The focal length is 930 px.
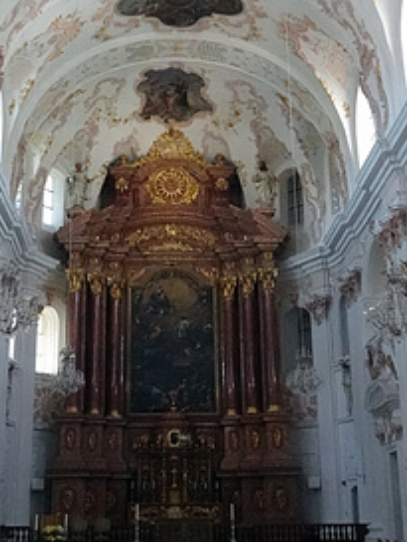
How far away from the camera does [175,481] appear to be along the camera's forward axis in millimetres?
26521

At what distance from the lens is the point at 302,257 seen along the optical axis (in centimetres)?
2765

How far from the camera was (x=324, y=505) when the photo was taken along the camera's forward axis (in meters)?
25.8

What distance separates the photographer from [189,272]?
94.4ft

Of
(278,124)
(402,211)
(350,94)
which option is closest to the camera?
(402,211)

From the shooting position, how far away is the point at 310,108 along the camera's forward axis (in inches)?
1012

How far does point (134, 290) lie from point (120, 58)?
714cm

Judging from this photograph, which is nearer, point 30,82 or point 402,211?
point 402,211

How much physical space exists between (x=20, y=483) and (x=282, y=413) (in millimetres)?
7481

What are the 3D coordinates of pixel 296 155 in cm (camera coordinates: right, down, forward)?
(280, -347, 2778)

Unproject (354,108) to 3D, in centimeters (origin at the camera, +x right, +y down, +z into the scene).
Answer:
(379, -410, 2321)

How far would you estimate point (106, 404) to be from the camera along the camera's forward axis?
26936mm

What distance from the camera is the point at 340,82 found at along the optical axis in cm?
2322

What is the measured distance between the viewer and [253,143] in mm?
29056

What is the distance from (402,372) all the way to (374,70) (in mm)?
6459

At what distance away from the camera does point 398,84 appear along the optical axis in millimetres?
18881

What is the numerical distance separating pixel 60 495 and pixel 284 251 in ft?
32.4

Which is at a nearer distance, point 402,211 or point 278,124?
point 402,211

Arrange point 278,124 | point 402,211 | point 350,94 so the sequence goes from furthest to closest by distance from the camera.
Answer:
point 278,124 > point 350,94 > point 402,211

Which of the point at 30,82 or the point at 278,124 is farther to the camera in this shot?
the point at 278,124

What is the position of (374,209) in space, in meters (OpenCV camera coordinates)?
(3.94, -1.44, 21.57)

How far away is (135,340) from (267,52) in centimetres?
942

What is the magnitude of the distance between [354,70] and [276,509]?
39.2 ft
